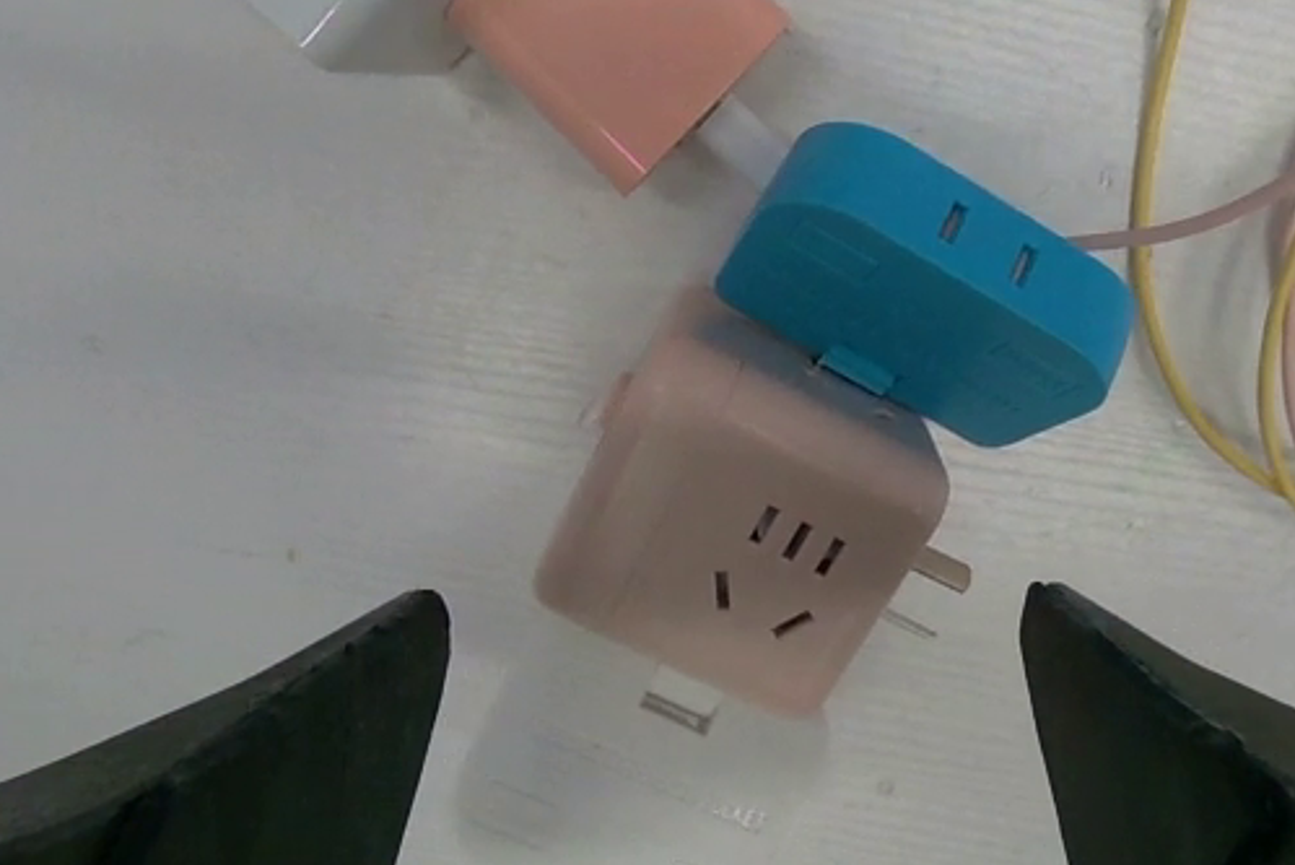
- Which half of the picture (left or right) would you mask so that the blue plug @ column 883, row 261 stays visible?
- Left.
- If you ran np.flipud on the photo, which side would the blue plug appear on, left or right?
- Right.
